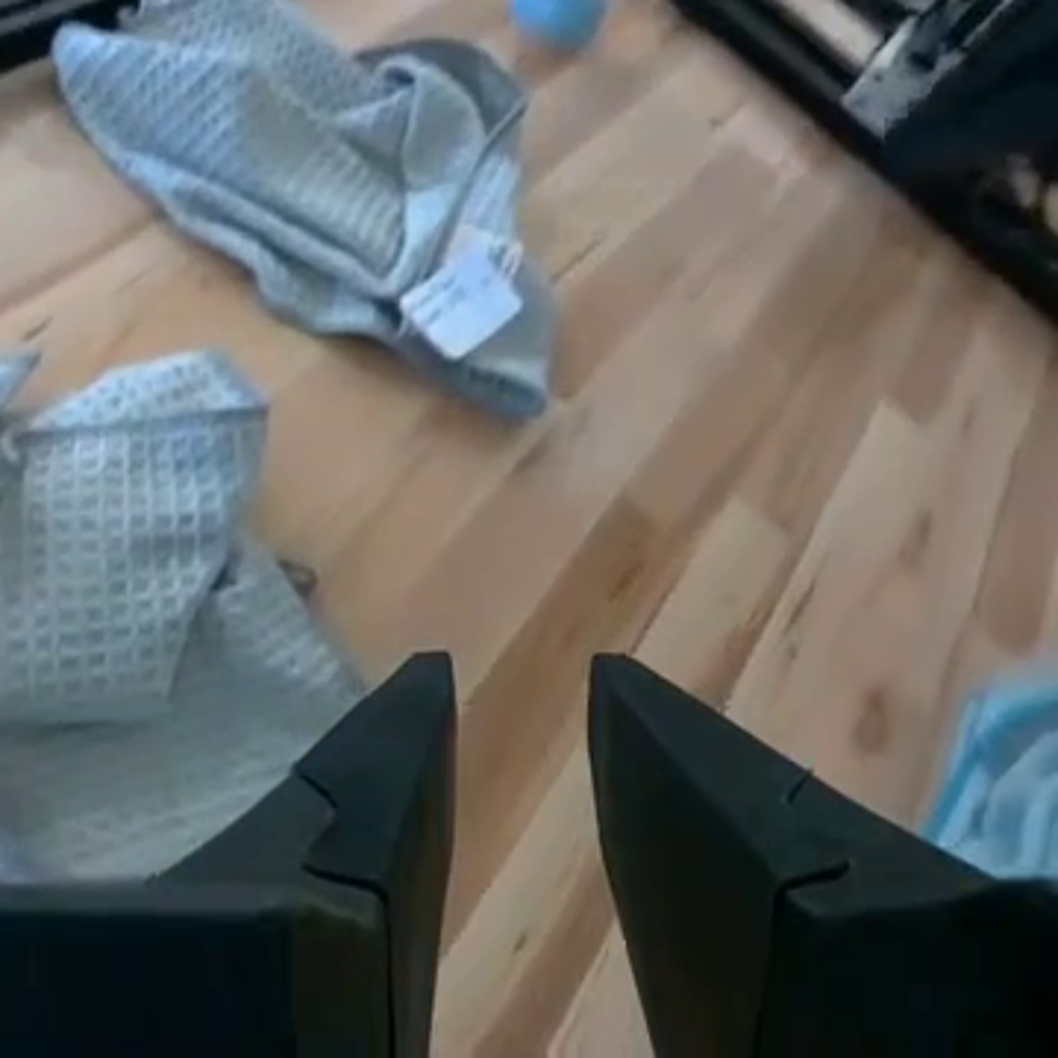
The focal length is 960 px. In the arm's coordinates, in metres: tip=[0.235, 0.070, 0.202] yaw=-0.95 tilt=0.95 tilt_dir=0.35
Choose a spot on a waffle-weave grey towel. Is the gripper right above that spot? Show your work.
Waffle-weave grey towel: at (324, 157)
Going straight down, the gripper lands at: (223, 959)
Offset right in the image ≈ -0.001 m
Offset up in the image ≈ 0.331 m
Image right, in the arm's axes = (cos(yaw), sin(yaw)) = (cos(-0.95), sin(-0.95)) = (0.582, -0.813)
Image up, in the arm's axes = (-sin(yaw), cos(yaw)) = (0.813, 0.582)
Move = offset right · image right + offset up · image up = -0.001 · (0.582, -0.813) + 0.331 · (0.813, 0.582) = (0.269, 0.193) m
Goal = tip + move = (0.235, 0.070) + (0.269, 0.193) = (0.504, 0.263) m
Distance to move = √(0.269² + 0.193²) = 0.331 m
Lined up (within 0.02 m)? 0.331 ≥ 0.02, so no
